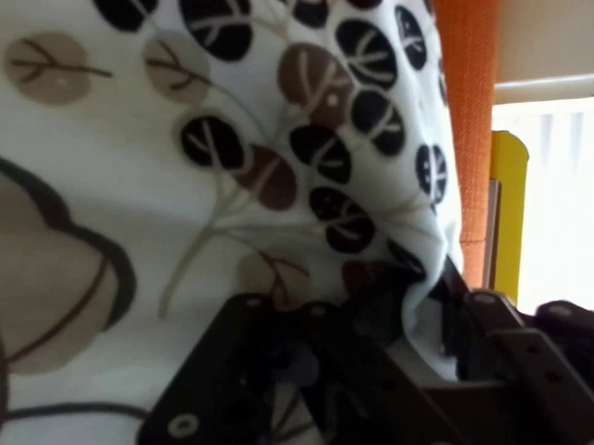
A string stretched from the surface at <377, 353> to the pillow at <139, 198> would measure 3.0 inches.
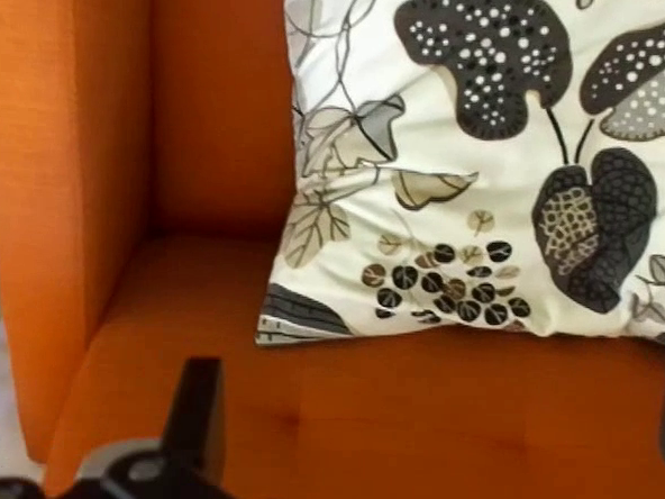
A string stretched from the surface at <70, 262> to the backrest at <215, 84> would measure 9.2 inches.
